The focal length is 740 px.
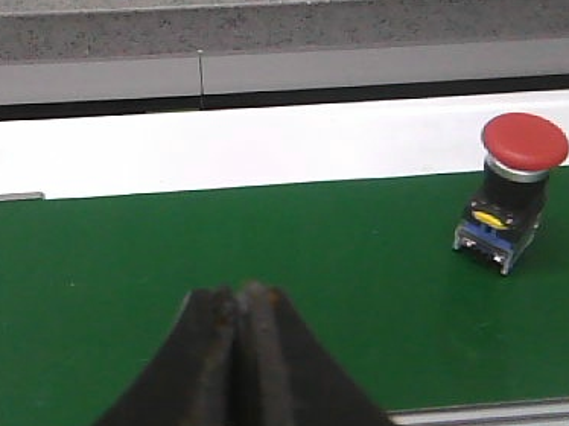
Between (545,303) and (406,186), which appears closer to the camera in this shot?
(545,303)

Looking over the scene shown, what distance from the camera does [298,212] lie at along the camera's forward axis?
16.44 inches

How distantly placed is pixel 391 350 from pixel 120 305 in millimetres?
132

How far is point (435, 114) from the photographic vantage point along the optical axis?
0.59 meters

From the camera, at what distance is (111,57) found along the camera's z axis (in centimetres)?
54.9

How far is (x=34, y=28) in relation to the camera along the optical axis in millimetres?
521

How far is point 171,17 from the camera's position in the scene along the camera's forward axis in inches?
20.86

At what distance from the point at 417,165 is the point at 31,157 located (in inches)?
11.27

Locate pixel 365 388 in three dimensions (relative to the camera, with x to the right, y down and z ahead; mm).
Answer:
(36, 77, 339)

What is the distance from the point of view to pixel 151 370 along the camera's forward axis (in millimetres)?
89

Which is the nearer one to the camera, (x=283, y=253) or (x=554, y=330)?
(x=554, y=330)

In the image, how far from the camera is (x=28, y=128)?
0.57 m

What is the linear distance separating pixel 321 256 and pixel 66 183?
225mm

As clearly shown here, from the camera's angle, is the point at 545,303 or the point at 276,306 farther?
the point at 545,303

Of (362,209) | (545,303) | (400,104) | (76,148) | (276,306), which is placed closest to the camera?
(276,306)

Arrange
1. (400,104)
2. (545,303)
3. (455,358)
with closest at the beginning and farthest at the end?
(455,358) → (545,303) → (400,104)

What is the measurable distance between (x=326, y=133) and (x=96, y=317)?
0.27 meters

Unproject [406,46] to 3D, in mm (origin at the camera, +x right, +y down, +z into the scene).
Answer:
(95, -130, 583)

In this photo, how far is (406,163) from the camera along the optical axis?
552 millimetres

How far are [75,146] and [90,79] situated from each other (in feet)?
0.18

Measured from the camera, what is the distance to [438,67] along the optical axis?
602mm

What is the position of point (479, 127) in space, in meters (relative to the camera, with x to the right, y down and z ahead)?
(0.150, -0.067, 0.584)
